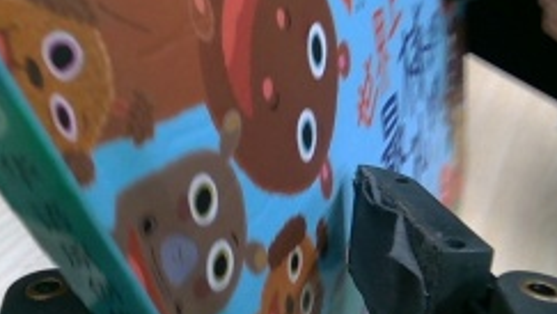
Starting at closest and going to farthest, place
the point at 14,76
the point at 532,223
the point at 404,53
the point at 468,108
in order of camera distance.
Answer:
1. the point at 14,76
2. the point at 404,53
3. the point at 532,223
4. the point at 468,108

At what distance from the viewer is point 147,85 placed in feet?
0.223

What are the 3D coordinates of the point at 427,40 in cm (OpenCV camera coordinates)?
(5.7, -4.5, 20.4)

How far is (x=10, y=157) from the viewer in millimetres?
56

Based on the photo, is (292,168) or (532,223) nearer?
(292,168)

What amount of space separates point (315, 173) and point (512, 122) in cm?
39.8

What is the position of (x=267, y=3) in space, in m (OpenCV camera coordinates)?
(-0.002, -0.029, 0.095)

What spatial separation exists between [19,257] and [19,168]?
0.191 m

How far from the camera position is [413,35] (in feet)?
0.607

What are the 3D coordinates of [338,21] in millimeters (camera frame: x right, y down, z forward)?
(14, -32, 123)

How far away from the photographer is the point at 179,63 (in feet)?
0.242

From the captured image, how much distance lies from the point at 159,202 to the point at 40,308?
2.3cm

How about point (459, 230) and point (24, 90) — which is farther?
point (459, 230)

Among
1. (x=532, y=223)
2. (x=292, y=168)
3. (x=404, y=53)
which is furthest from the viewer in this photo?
(x=532, y=223)

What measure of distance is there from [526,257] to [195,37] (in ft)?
1.066

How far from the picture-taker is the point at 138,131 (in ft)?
0.218

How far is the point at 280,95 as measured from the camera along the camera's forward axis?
10.0cm

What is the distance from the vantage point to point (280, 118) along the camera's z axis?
0.100m

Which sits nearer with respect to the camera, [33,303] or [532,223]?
[33,303]

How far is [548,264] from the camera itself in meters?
0.342

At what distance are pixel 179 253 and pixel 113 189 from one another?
0.055 ft

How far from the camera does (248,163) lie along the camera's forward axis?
9.0cm
